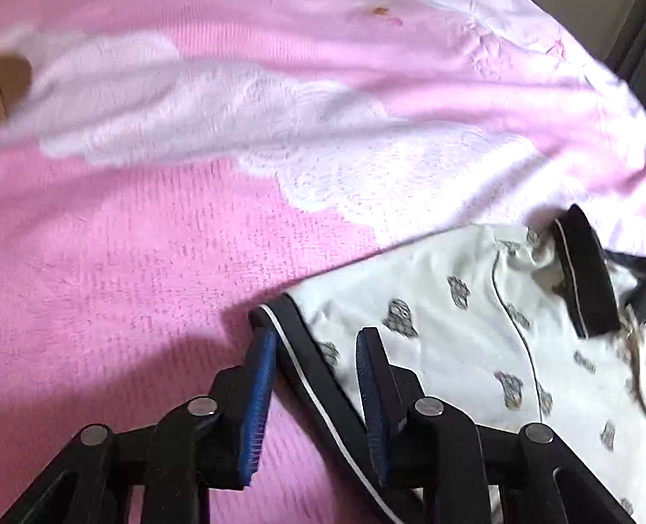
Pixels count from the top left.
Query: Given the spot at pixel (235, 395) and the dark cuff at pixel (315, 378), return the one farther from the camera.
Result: the dark cuff at pixel (315, 378)
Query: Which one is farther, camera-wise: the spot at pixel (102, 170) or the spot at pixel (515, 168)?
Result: the spot at pixel (515, 168)
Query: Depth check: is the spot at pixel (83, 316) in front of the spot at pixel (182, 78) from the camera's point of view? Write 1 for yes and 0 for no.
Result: 1
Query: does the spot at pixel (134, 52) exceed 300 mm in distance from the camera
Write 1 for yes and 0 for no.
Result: 0
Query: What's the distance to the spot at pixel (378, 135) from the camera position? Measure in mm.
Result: 213 mm
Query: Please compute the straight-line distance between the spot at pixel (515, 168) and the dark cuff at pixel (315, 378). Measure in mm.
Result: 215 mm
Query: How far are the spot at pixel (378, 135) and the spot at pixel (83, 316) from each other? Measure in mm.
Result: 185 mm
